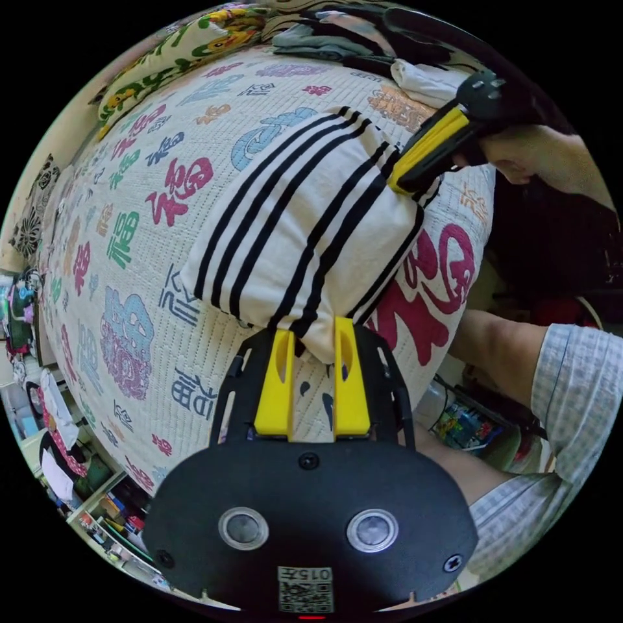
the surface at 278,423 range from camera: 63 millimetres
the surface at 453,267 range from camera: 169 millimetres
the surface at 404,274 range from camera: 173 millimetres
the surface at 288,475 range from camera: 41 millimetres
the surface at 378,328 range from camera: 178 millimetres
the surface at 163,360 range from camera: 185 millimetres
